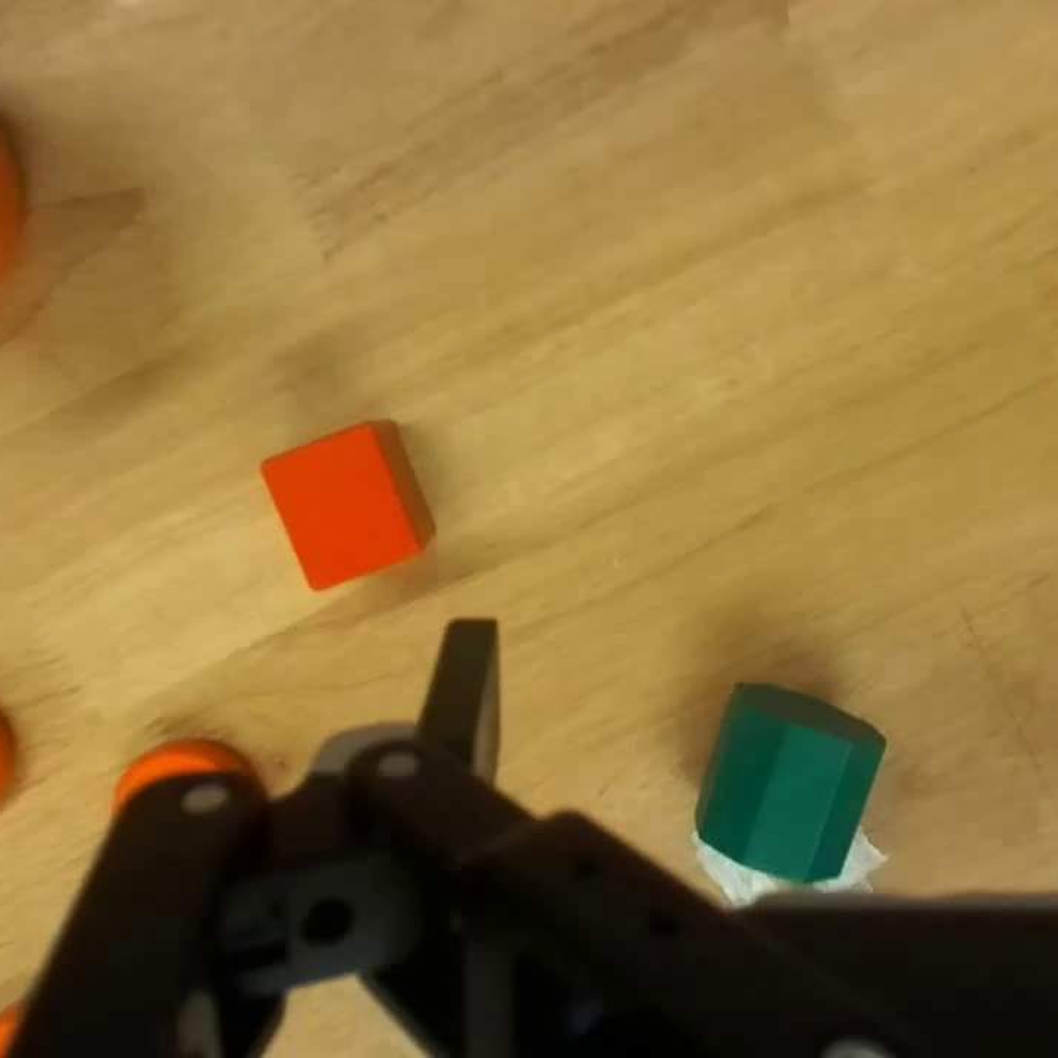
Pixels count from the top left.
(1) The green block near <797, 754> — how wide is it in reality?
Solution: 38 mm or so.
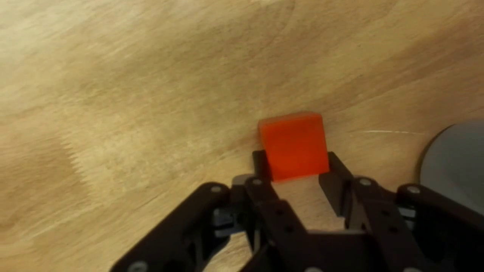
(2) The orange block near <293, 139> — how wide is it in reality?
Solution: 32 mm or so.
